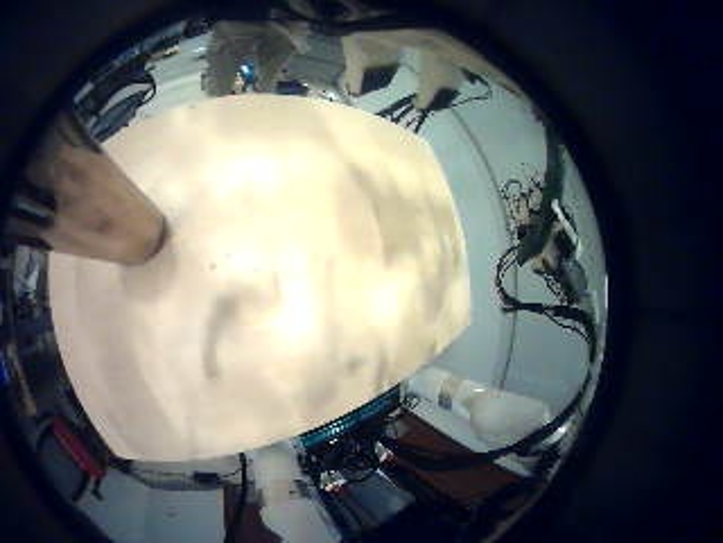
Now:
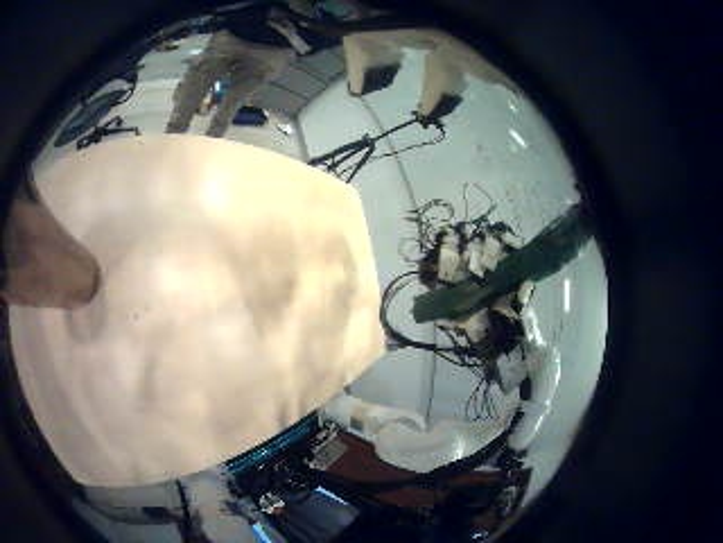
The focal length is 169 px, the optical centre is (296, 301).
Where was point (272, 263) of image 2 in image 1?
[351, 211]
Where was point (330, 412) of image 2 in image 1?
[416, 386]
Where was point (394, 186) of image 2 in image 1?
[457, 136]
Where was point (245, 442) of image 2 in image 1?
[321, 411]
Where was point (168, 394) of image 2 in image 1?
[244, 356]
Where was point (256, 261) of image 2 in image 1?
[334, 209]
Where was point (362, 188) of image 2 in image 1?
[425, 140]
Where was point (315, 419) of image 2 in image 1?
[397, 393]
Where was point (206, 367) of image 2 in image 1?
[287, 326]
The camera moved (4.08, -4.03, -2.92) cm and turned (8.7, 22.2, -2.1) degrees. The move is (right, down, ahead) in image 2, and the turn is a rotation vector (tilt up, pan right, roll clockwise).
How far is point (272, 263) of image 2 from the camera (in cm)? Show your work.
In image 1: (351, 211)
Lens distortion: too large to triangulate
Depth ≈ 37.2 cm
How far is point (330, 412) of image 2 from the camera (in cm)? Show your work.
In image 1: (416, 386)
Lens distortion: too large to triangulate
Depth ≈ 48.0 cm
